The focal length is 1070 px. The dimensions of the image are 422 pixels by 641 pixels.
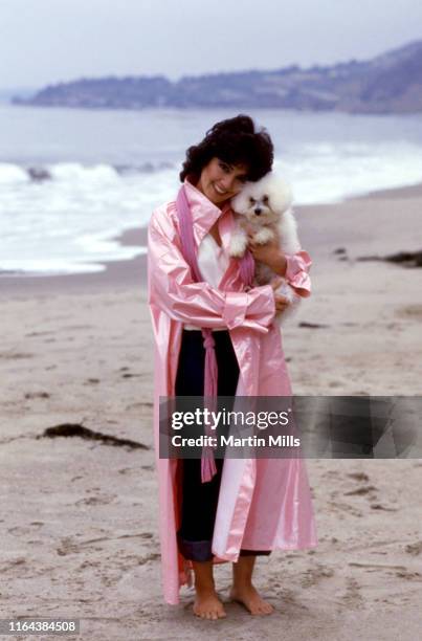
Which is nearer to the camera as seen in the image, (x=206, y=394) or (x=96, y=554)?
(x=206, y=394)

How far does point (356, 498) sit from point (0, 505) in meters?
1.55

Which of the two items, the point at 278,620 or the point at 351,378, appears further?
the point at 351,378

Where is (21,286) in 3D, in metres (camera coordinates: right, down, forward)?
(-1.75, -0.31, 9.86)

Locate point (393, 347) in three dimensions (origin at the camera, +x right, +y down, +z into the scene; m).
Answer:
(1.25, 0.18, 7.34)

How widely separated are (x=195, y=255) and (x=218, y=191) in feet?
0.71

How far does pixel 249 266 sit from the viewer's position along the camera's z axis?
343 centimetres

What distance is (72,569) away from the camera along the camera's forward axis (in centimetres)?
393

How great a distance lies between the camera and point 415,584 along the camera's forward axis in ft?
12.5

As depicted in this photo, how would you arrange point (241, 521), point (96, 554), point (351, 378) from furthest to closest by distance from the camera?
point (351, 378) > point (96, 554) > point (241, 521)

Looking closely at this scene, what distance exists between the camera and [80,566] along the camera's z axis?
156 inches

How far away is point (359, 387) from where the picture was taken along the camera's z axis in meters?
6.36

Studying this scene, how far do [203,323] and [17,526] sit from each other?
150 cm

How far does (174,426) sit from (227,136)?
941 mm

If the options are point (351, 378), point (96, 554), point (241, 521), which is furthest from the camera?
point (351, 378)

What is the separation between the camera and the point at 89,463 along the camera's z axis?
5082 mm

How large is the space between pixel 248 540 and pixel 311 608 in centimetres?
37

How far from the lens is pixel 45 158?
27.0m

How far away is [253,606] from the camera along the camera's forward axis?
357 centimetres

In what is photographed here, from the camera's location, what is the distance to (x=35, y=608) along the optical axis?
358 cm

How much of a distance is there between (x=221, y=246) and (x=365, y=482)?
1.91 metres

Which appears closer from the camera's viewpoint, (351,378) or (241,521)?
(241,521)

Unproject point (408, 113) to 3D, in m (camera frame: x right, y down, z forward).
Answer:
(14.47, -15.12, 78.19)
